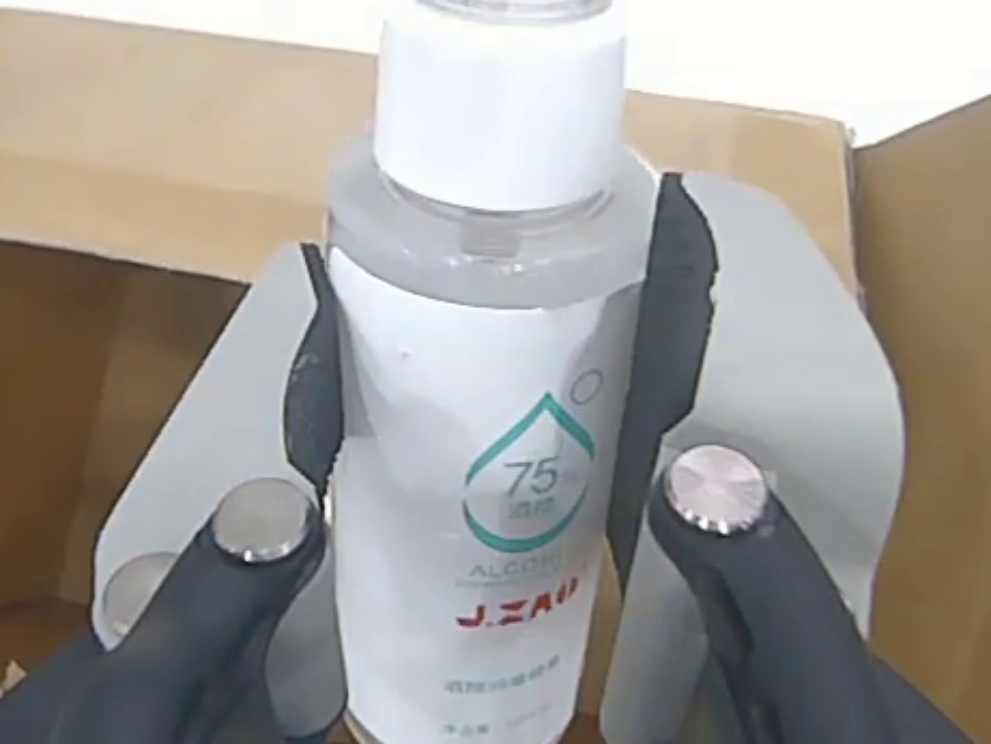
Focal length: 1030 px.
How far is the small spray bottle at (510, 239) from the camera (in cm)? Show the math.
True span ≈ 3.5 cm
Endpoints: (329, 221), (645, 254)
Apparent span = √((645 − 329)² + (254 − 221)²) = 318 px
Distance from the camera = focal length × true span ÷ apparent span = 1030 × 3.5 ÷ 318 = 11.3 cm
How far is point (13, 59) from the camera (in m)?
0.34
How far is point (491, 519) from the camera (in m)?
0.12
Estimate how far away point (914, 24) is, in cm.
49.0
